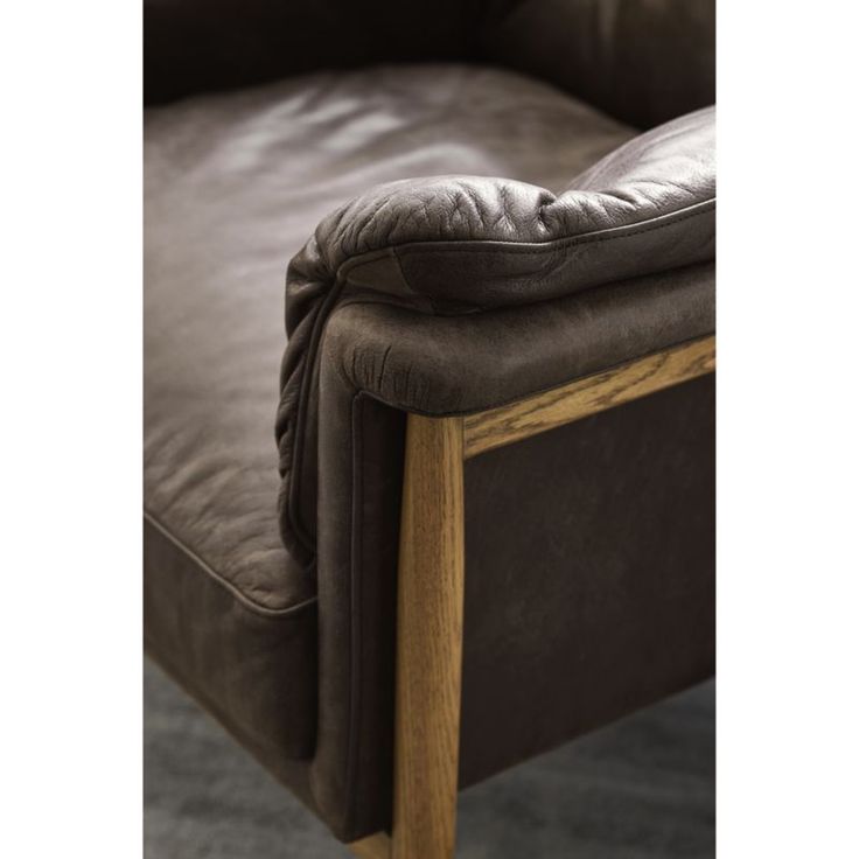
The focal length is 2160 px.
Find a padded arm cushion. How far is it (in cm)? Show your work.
Pixel: (487, 259)
Edge pixels: (284, 364), (711, 144)
Size in pixels = sqrt((711 - 284)**2 + (364 - 144)**2) = 480 px
Real size ~ 35.4 cm
Depth = focal length * real size / size in pixels = 2160 * 35.4 / 480 = 159.3 cm
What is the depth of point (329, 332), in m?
1.623
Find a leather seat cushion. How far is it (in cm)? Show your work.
Pixel: (232, 340)
Edge pixels: (174, 672), (367, 71)
Size in pixels = sqrt((367 - 174)**2 + (672 - 71)**2) = 631 px
Real size ~ 61.6 cm
Depth = focal length * real size / size in pixels = 2160 * 61.6 / 631 = 210.9 cm
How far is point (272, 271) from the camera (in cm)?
214.4
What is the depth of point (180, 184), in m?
2.339
